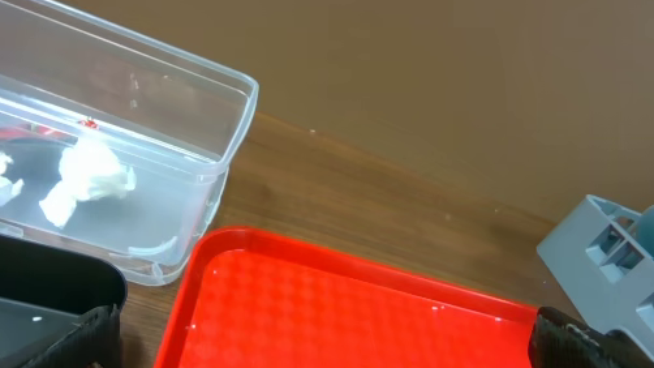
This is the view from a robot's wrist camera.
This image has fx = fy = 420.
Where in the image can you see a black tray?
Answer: (17, 276)
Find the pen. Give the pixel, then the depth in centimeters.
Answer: not visible
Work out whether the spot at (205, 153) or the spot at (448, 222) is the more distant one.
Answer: the spot at (448, 222)
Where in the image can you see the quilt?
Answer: quilt not visible
